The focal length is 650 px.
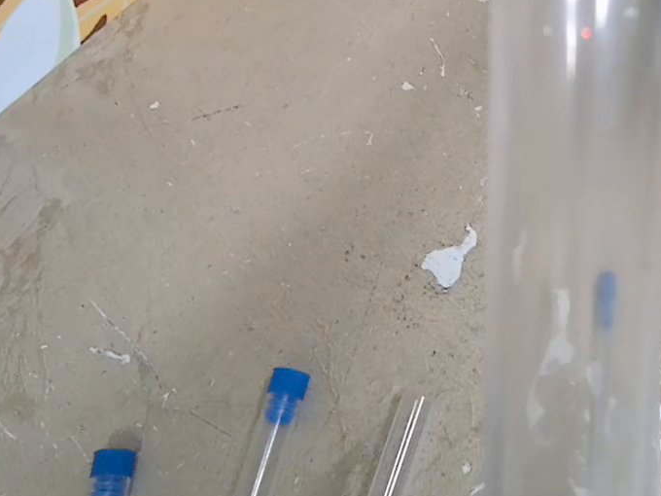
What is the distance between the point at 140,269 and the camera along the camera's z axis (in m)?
0.40

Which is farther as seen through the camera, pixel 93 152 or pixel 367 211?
pixel 93 152

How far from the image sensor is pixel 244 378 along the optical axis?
33.7 cm

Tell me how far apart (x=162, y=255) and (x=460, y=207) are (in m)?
0.16

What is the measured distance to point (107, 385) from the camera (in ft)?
1.22

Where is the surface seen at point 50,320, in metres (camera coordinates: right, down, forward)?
(-0.135, 0.033, 0.406)

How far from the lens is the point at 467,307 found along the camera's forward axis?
30.0 cm

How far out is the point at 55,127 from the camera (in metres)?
0.48

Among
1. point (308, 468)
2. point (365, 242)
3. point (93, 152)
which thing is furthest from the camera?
point (93, 152)

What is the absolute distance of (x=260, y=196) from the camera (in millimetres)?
384

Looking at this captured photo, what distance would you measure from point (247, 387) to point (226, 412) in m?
0.01

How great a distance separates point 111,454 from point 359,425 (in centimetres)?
10.7

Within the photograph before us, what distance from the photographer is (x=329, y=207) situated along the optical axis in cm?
36.0

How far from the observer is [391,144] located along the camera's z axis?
36.1 centimetres

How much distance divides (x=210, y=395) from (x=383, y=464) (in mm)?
95

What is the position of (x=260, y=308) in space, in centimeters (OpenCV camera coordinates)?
(-2.9, 2.7, 35.0)

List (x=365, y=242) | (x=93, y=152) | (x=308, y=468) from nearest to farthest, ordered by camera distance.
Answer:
(x=308, y=468) → (x=365, y=242) → (x=93, y=152)

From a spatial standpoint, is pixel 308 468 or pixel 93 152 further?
pixel 93 152

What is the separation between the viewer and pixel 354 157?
0.37 m

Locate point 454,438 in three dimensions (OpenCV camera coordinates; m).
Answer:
(0.052, 0.075, 0.277)

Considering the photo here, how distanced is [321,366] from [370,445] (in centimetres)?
4.5

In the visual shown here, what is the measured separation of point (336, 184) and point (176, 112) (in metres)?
0.13

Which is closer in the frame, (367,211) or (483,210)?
(483,210)
